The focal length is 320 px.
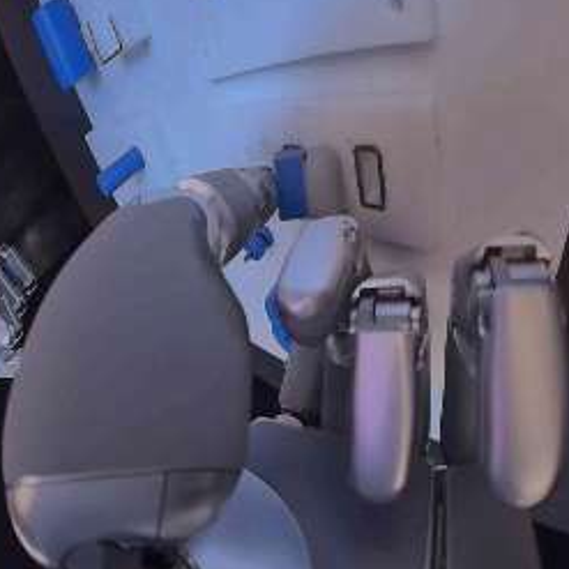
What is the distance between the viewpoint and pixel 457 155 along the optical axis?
0.099 m

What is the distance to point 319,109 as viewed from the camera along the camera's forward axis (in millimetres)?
114

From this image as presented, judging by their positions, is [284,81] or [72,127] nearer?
[284,81]

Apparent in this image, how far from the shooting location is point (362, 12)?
82 mm

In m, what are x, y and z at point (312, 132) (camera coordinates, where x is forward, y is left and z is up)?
(0.123, -0.012, 0.050)

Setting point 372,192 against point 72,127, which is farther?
point 72,127

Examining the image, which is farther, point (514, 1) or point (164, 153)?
point (164, 153)

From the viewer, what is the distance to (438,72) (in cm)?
8.6

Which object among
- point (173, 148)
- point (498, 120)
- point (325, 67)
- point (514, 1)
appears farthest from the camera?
point (173, 148)

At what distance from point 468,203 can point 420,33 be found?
0.182 ft

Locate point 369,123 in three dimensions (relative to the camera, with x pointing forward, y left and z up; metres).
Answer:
(0.106, -0.032, 0.047)

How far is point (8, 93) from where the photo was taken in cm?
64.1

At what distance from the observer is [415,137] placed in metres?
0.100

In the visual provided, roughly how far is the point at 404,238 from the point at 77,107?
1.150ft

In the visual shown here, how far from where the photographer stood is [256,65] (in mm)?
117

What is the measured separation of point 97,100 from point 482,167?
0.968ft

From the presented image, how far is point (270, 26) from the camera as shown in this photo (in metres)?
0.102

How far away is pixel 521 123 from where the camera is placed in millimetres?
79

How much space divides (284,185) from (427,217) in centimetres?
6.1

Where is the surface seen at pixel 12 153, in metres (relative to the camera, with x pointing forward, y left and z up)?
(0.729, 0.876, 0.317)

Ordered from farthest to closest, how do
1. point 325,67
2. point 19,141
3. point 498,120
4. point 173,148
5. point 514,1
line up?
point 19,141 → point 173,148 → point 325,67 → point 498,120 → point 514,1

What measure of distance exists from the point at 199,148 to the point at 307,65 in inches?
3.81

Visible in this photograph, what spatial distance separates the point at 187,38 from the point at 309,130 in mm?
76
